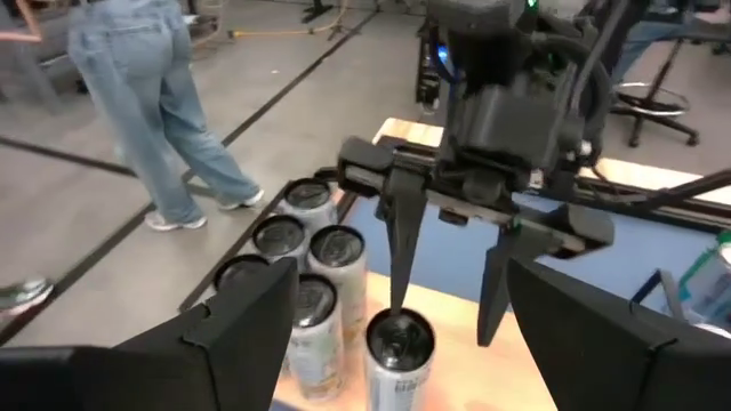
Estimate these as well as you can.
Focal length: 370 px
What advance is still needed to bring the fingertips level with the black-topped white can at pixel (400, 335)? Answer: 15.1 cm.
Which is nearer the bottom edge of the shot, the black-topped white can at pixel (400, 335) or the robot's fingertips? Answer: The black-topped white can at pixel (400, 335).
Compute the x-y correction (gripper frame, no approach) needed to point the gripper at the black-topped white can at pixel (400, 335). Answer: 1.6 cm to the right and 14.4 cm down.
